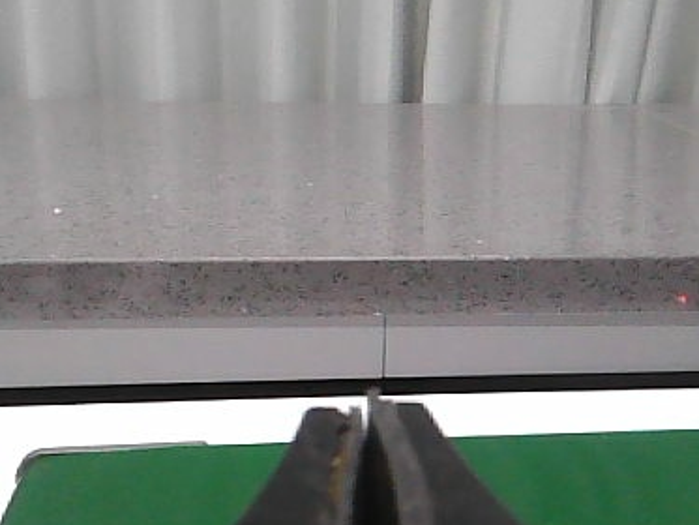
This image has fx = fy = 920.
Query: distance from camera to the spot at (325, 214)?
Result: Approx. 67.1 cm
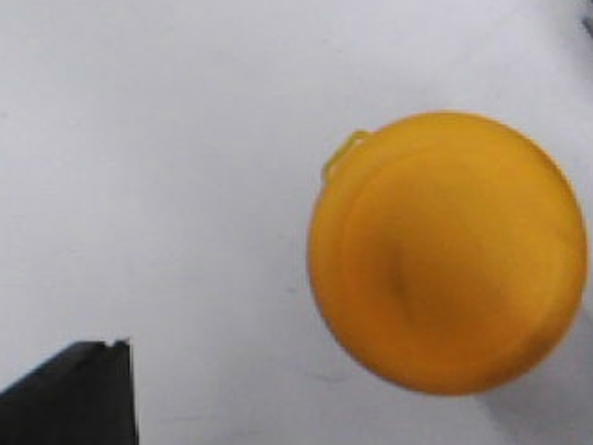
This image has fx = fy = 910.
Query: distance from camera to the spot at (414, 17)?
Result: Approx. 19.6 cm
